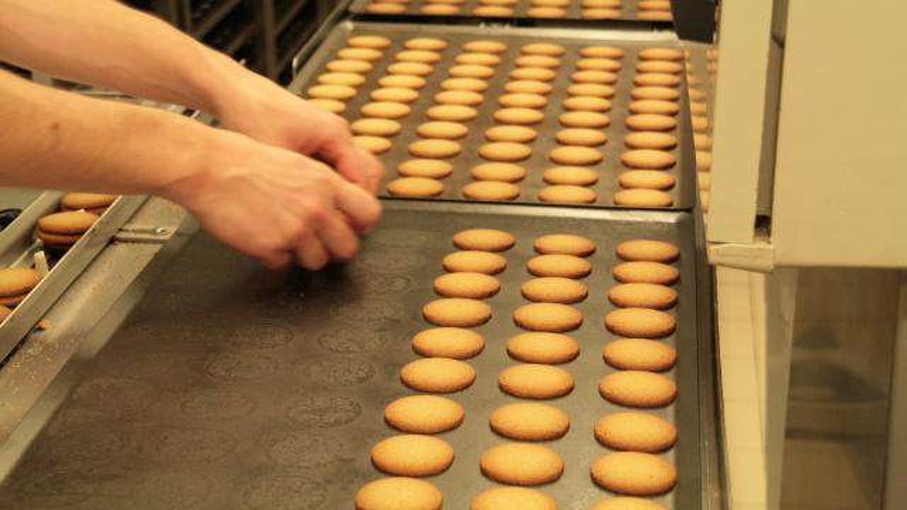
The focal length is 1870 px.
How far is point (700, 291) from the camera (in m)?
1.514
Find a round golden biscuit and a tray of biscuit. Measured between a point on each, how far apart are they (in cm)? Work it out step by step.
Round golden biscuit: at (634, 473), depth ≈ 128.2 cm
Tray of biscuit: at (512, 112), depth ≈ 190.7 cm
Offset in the image plane ≈ 30.2 cm
Depth offset = 190.7 - 128.2 = 62.5 cm
Total distance = √(offset in the image plane² + depth offset²) = √(30.2² + 62.5²) = 69.4 cm
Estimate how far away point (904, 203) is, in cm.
119.6
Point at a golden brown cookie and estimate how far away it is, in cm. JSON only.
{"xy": [522, 463], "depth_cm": 129.3}
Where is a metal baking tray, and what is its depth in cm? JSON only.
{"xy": [496, 89], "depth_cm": 201.1}
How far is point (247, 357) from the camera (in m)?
1.415
